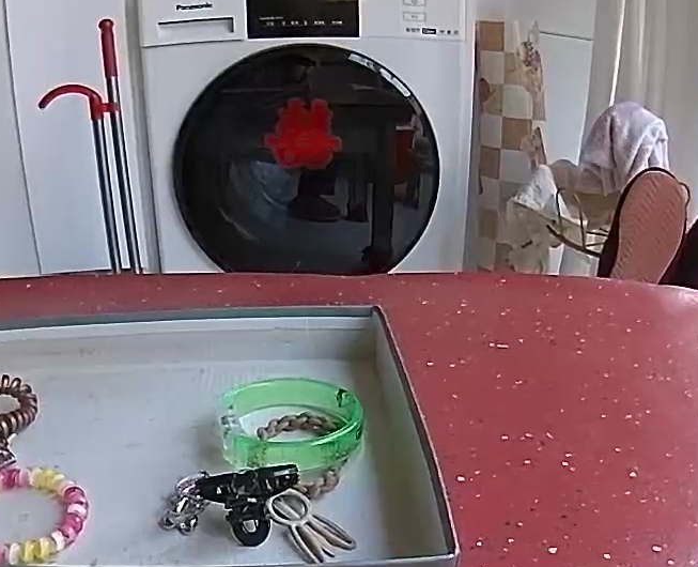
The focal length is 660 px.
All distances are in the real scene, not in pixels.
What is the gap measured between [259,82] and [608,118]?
597mm

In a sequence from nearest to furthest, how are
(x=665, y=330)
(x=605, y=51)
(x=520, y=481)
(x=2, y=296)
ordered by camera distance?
(x=520, y=481)
(x=665, y=330)
(x=2, y=296)
(x=605, y=51)

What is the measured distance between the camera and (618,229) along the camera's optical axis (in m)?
0.86

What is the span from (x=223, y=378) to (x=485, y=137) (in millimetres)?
1035

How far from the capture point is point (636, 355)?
0.43 meters

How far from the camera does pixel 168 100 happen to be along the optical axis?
1.15m

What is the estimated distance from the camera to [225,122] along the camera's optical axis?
3.843 feet

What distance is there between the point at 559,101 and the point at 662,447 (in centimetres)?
115.6

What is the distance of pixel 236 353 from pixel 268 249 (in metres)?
0.89

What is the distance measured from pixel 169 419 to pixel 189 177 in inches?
37.12

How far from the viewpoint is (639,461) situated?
31.4cm

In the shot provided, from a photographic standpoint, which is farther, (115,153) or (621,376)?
(115,153)

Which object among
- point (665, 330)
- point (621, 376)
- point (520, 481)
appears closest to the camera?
point (520, 481)

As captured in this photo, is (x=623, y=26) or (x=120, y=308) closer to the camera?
(x=120, y=308)

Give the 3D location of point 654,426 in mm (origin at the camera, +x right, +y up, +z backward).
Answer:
(178, -74, -345)

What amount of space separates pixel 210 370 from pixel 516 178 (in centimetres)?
105.3

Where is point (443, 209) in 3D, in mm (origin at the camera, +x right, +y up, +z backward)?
(182, 147, -1267)

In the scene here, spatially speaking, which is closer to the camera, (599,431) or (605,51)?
(599,431)

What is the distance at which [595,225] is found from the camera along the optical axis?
0.98 meters

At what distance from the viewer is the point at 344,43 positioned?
113.1cm

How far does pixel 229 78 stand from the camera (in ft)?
3.74

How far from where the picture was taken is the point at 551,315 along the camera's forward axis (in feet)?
1.57

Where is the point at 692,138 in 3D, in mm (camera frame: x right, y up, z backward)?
(583, 272, -1003)
